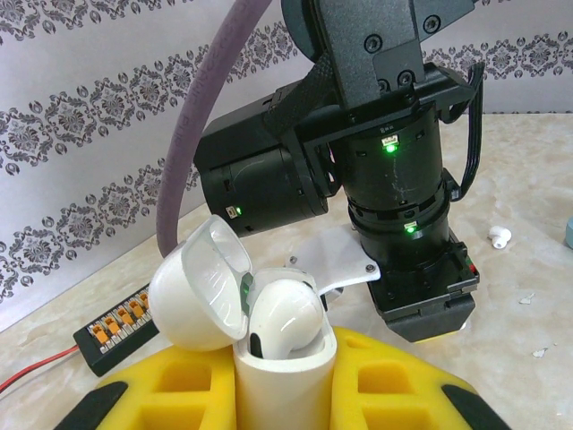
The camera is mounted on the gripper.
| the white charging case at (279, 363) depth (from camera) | 6.6 centimetres |
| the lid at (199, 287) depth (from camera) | 6.7 centimetres |
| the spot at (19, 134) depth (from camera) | 42.6 centimetres |
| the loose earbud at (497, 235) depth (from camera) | 34.8 centimetres |
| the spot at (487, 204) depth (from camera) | 41.2 centimetres |
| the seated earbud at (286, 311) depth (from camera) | 7.3 centimetres |
